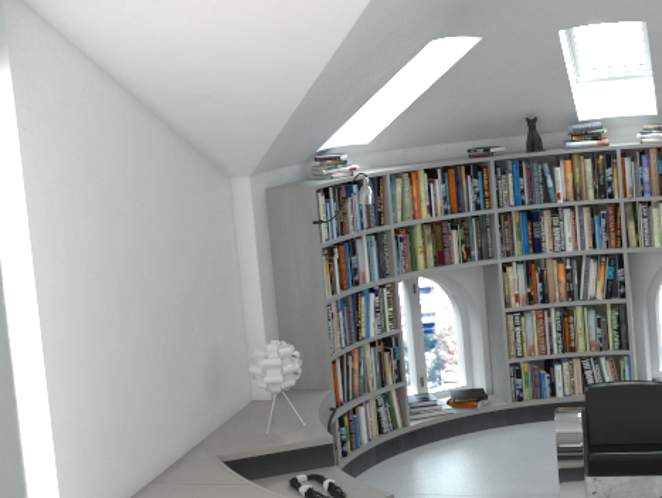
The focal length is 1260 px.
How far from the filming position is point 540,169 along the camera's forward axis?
31.2 ft

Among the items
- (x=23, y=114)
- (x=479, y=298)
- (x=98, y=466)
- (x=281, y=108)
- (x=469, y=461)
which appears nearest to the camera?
(x=23, y=114)

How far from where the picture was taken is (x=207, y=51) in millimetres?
6167

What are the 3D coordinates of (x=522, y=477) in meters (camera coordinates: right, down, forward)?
(1.27, 1.51, 8.48)

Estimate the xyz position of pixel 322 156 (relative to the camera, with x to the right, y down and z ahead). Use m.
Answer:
(-0.06, -0.64, 8.73)

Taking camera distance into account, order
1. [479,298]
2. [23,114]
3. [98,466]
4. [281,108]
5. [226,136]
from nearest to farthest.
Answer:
[23,114]
[98,466]
[281,108]
[226,136]
[479,298]

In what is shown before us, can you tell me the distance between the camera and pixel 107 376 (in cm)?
630

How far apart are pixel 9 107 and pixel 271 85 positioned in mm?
1541

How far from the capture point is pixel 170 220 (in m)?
7.14

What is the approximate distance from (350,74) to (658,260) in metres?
3.75

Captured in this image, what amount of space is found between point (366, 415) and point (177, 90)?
3.23m

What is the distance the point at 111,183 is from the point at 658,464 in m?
3.51

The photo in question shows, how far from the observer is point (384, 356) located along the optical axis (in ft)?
30.0

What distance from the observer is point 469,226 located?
9528mm

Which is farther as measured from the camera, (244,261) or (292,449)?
(244,261)

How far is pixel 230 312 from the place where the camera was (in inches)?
314

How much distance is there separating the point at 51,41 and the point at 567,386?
535 centimetres

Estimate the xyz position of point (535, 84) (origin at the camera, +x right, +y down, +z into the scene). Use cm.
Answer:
(147, -119, 913)

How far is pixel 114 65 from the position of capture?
20.9 feet

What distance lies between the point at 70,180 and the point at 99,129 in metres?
0.44

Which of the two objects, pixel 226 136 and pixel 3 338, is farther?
pixel 226 136

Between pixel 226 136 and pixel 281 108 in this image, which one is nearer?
pixel 281 108

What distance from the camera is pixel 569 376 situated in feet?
31.9
